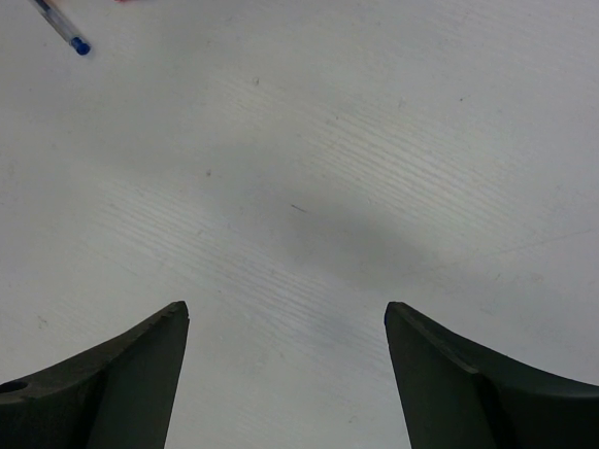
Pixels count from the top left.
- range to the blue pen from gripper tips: 25.7cm
